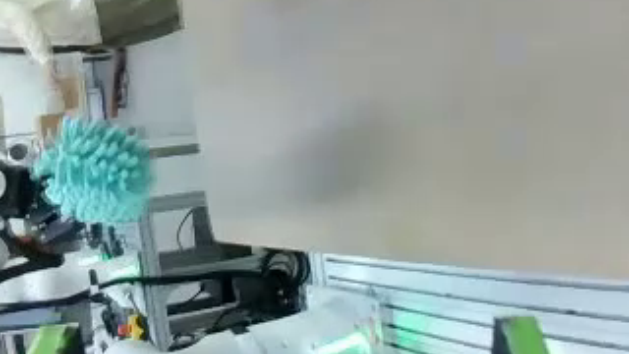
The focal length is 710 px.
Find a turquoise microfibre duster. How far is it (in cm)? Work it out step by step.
Location: (99, 168)
Endpoints: (78, 220), (110, 125)
Size in the image = √((110 - 78)² + (220 - 125)²) = 100 px
Actual size ≈ 10.6 cm
Depth = focal length × actual size / size in the image = 710 × 10.6 / 100 = 75.3 cm
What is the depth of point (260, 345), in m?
1.029
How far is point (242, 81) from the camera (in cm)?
103.2
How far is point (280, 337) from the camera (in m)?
1.053
